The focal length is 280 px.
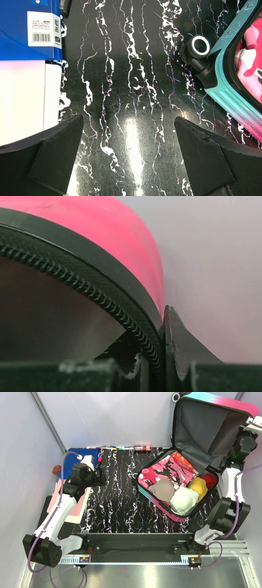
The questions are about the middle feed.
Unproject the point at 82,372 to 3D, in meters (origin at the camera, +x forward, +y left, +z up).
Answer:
(0.038, 0.006, -0.010)

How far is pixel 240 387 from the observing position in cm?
3.3

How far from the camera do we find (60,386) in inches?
1.37

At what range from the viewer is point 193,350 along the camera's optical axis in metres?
0.086

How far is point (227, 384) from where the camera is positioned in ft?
0.114

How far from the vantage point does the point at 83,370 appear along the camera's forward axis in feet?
0.126

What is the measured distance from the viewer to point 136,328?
0.305ft

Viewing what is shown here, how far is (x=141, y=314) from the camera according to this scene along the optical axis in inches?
3.75

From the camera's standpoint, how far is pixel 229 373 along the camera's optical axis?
0.114 feet

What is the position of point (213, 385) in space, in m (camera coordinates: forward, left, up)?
(0.037, -0.011, -0.012)

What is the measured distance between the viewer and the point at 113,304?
91mm
